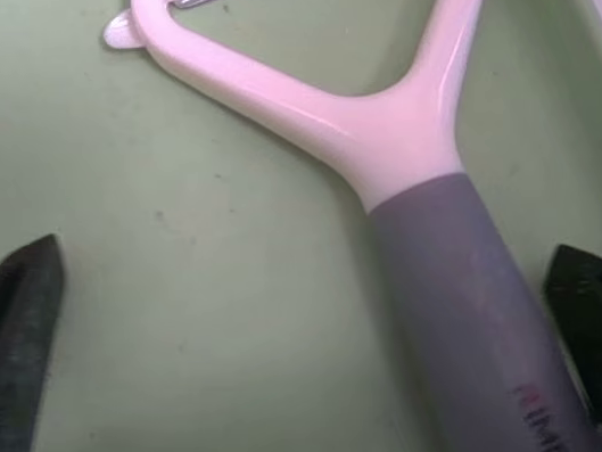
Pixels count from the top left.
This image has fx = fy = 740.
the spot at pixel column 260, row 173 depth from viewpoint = 13 centimetres.
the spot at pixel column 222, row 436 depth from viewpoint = 12 centimetres.
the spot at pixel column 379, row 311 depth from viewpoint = 12 centimetres.
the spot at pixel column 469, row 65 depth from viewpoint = 13 centimetres.
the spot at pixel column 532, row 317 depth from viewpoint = 11 centimetres.
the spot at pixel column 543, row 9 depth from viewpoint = 13 centimetres.
